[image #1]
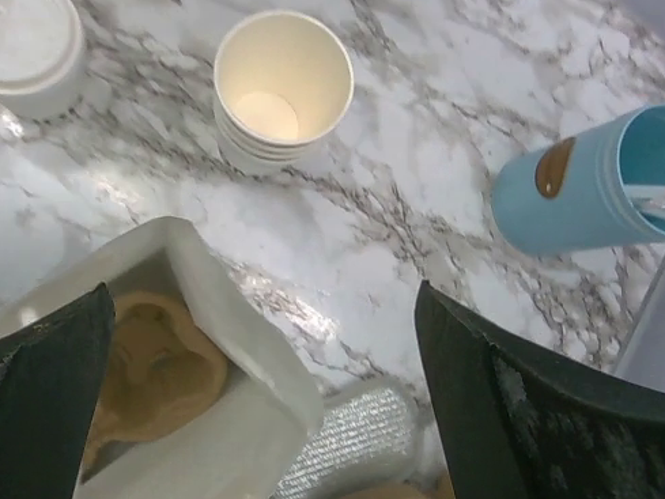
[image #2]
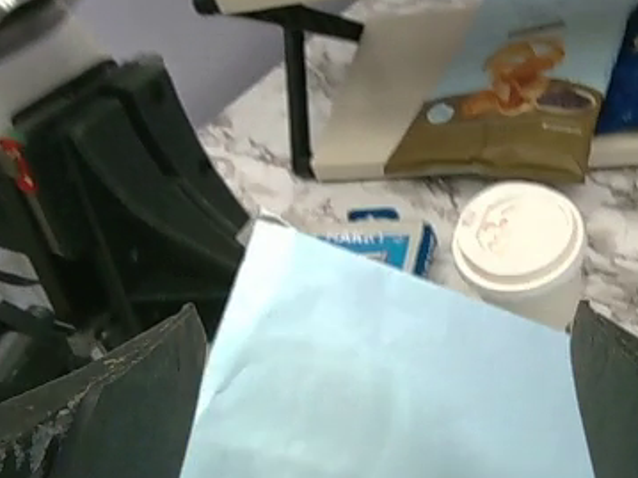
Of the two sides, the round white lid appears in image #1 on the left.
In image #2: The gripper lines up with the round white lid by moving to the right.
